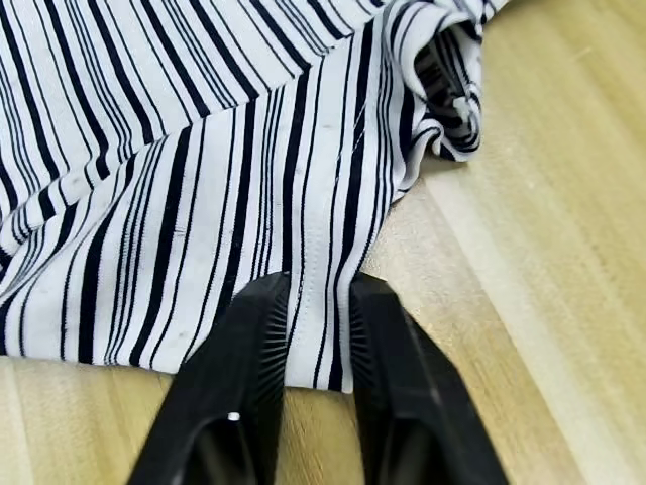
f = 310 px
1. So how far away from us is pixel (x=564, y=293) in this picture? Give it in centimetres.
8.7 centimetres.
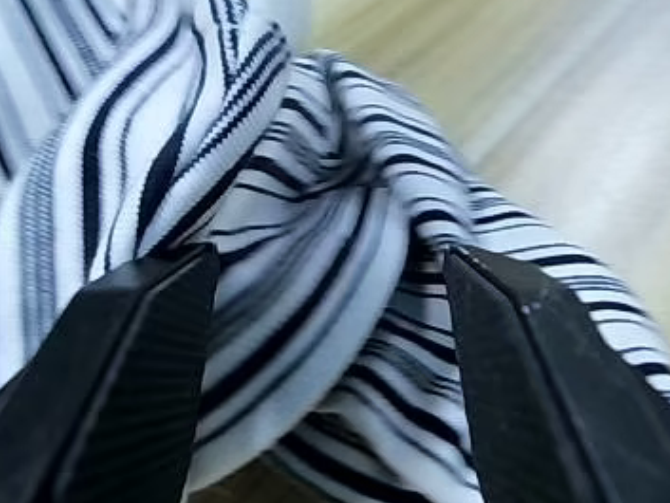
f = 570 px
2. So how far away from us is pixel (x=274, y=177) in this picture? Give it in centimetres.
11.7 centimetres.
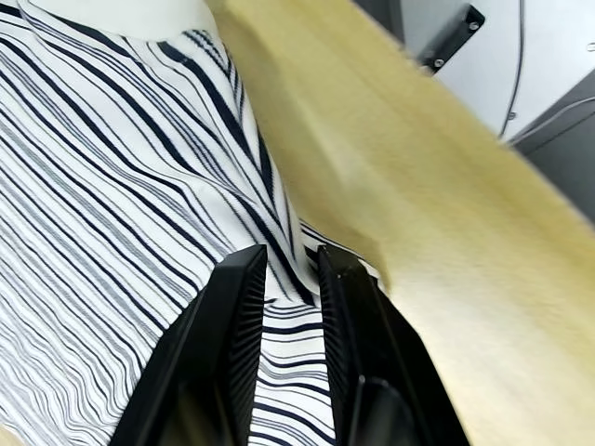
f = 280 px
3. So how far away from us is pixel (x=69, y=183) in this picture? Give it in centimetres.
14.2 centimetres.
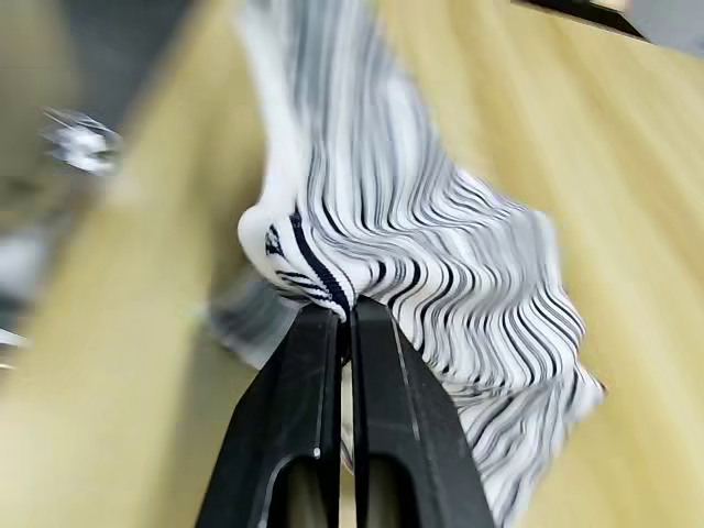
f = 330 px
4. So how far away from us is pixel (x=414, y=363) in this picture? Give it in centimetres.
6.7 centimetres.
